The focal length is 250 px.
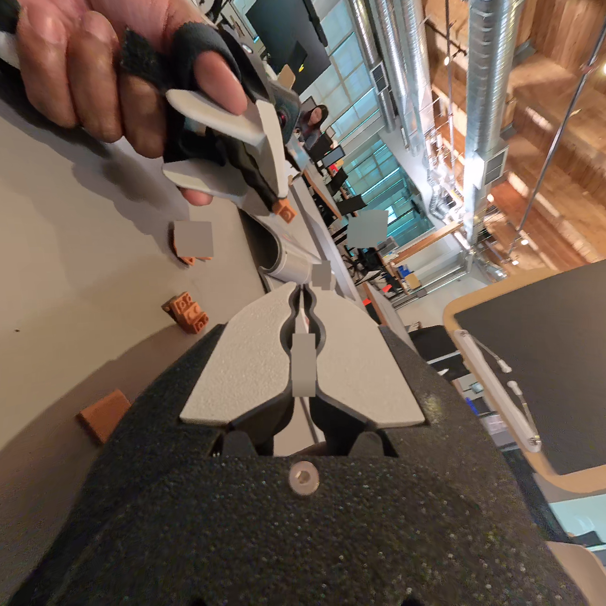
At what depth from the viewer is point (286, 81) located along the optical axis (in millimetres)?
2912

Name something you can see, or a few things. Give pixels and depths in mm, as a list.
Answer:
- studded orange cube [285, 211]: 151 mm

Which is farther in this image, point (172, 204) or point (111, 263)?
point (172, 204)

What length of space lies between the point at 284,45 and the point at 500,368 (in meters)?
5.573

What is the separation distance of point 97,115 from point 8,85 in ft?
0.212

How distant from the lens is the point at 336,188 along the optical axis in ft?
15.283

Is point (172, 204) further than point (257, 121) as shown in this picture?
Yes

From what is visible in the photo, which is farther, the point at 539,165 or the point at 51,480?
the point at 539,165

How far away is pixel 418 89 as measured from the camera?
15.244ft

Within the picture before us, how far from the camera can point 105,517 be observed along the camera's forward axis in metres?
0.047

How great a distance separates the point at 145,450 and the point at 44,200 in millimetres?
150

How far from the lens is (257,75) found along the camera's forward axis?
0.148 m

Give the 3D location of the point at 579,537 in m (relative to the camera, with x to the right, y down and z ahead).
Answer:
(2.138, 1.813, 1.967)

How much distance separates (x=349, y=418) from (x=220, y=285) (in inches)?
6.89

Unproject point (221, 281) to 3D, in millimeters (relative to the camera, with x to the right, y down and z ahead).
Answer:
(-70, -18, 219)

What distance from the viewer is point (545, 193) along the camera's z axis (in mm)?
3629

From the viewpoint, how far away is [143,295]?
150mm

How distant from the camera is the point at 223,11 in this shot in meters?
3.607
